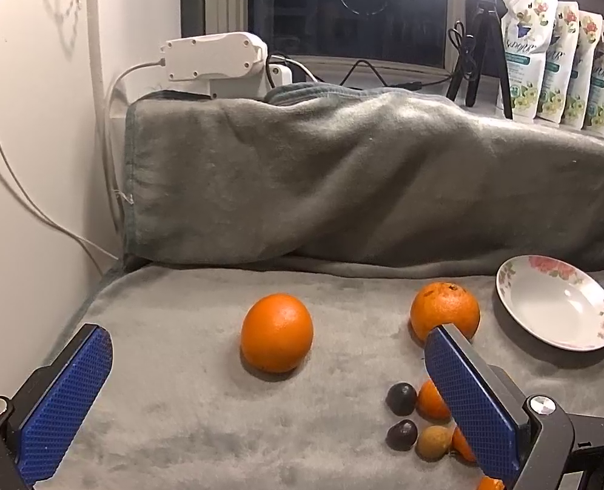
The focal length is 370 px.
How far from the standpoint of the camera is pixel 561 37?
1.499 ft

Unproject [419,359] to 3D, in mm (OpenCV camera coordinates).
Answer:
(115, 111, 337)

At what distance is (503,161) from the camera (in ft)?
1.24

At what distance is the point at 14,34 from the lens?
207 millimetres

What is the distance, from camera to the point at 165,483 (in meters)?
0.21

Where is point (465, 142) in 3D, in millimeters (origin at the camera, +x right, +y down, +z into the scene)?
(184, -111, 375)

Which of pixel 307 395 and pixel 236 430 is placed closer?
pixel 236 430

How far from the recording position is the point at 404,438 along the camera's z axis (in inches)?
9.93

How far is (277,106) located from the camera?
355mm

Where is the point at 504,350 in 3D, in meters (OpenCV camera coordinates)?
(0.214, 0.114, 0.340)

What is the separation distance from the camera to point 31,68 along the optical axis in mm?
242

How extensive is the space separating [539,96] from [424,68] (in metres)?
0.62

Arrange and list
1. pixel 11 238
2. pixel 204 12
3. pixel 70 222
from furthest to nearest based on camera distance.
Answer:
pixel 204 12 → pixel 70 222 → pixel 11 238

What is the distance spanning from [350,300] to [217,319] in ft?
0.47

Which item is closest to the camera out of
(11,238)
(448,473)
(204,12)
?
(448,473)

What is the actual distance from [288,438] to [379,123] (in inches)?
12.34

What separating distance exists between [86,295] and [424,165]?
0.42 m

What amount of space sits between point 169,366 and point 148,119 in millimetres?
265

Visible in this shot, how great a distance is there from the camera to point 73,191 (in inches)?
13.65

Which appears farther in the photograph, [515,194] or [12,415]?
[515,194]

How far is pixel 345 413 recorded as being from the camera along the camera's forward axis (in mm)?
286

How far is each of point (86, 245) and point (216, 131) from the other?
0.662ft

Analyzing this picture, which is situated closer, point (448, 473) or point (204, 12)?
point (448, 473)
